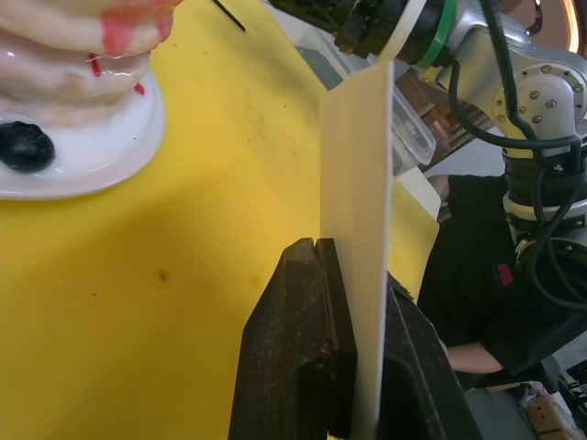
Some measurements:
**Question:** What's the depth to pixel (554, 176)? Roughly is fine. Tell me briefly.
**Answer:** The camera is separated from pixel (554, 176) by 26 cm.

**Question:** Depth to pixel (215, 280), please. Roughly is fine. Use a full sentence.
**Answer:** Relative to the camera, pixel (215, 280) sits at a depth of 14 cm.

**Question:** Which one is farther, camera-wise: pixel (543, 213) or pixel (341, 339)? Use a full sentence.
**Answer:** Measured from the camera, the farther of pixel (543, 213) and pixel (341, 339) is pixel (543, 213).

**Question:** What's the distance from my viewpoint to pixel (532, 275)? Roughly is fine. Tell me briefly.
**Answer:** The camera depth at pixel (532, 275) is 29 cm.

